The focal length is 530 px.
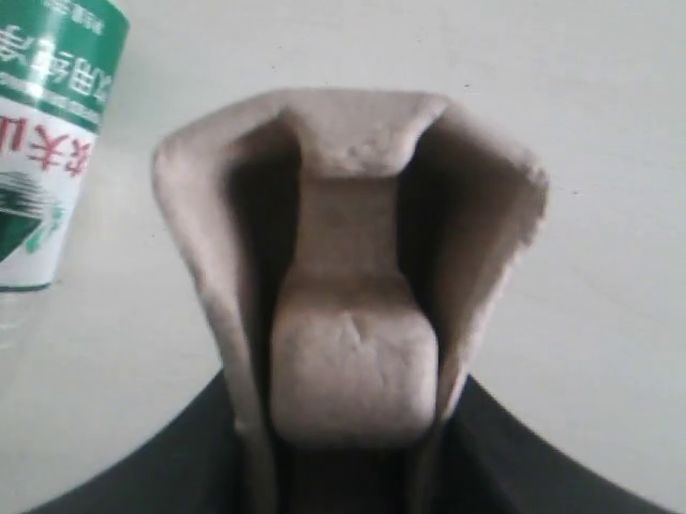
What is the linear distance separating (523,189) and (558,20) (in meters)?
0.154

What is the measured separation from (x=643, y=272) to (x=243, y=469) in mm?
183

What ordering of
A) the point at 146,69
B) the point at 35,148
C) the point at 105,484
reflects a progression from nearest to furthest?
1. the point at 105,484
2. the point at 35,148
3. the point at 146,69

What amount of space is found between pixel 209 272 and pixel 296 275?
0.018 m

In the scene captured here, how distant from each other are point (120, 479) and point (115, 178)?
0.150m

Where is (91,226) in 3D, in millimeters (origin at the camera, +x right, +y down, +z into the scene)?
(-92, -3, 196)

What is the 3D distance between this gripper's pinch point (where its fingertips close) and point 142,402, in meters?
0.114

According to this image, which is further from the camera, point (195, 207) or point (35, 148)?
point (35, 148)

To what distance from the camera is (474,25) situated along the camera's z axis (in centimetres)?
19.9

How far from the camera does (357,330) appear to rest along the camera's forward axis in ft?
0.253

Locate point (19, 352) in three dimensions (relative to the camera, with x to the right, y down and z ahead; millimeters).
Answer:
(-119, 44, 197)

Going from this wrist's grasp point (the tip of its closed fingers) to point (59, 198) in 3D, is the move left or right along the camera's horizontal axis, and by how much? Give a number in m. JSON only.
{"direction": "left", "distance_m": 0.085}

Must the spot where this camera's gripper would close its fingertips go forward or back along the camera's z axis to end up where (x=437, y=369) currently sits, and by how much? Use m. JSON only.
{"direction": "back", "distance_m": 0.039}

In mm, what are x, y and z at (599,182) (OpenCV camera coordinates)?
(99, -20, 204)

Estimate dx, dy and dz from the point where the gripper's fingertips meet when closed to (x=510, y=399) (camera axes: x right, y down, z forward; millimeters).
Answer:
(66, 32, 87)

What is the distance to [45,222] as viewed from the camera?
0.158 m

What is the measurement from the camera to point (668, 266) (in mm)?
208

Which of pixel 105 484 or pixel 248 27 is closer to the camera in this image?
pixel 105 484

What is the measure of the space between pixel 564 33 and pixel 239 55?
122 mm

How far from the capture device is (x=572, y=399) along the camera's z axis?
0.683ft

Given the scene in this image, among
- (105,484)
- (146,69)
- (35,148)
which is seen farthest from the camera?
(146,69)

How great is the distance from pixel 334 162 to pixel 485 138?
2.2 centimetres

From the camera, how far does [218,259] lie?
0.074 metres

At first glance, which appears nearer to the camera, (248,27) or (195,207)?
(195,207)

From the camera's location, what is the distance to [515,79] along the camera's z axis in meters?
0.201

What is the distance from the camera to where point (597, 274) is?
206 mm

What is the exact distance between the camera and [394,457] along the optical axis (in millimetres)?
87
